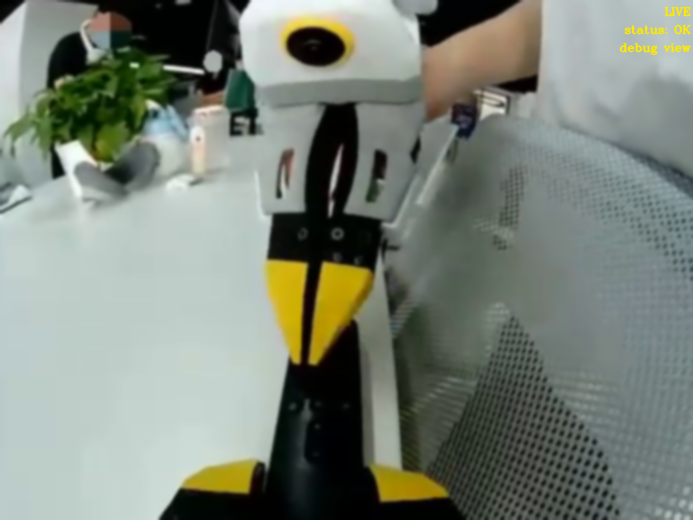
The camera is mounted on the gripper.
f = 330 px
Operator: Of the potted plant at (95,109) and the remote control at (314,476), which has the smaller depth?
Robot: The remote control, by the look of it.
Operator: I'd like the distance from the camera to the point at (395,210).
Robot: Depth: 136 millimeters.
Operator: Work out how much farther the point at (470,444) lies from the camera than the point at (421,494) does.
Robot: That's about 80 millimeters.
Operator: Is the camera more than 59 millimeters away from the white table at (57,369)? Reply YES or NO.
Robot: YES
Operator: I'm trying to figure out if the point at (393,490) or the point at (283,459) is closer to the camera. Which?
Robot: Looks like the point at (393,490).
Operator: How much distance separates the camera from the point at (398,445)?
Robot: Looks like 127 millimeters.
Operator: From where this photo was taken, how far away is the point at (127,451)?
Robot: Depth: 104 millimeters.
